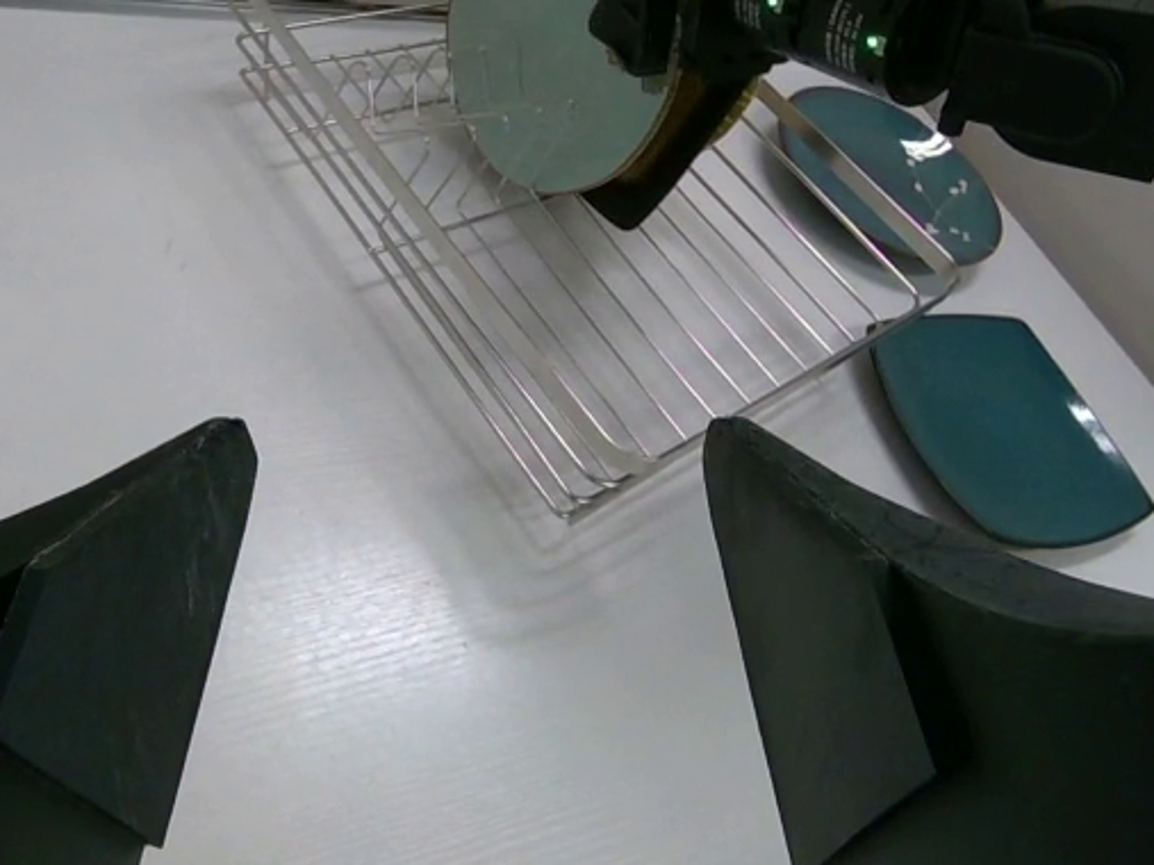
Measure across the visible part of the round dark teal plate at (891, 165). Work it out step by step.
Real span: about 21.8 cm
Edges: (792, 94), (989, 256)
Span in pixels = sqrt((989 - 792)^2 + (256 - 94)^2) = 255 px
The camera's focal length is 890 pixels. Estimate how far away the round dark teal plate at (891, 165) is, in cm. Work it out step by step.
Depth = focal length * real span / span in pixels = 890 * 21.8 / 255 = 76.1 cm
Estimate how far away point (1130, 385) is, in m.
0.733
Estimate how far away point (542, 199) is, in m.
0.635
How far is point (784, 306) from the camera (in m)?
0.650
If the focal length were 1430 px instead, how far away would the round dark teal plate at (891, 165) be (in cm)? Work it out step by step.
Depth = focal length * real span / span in pixels = 1430 * 21.8 / 255 = 122.3 cm
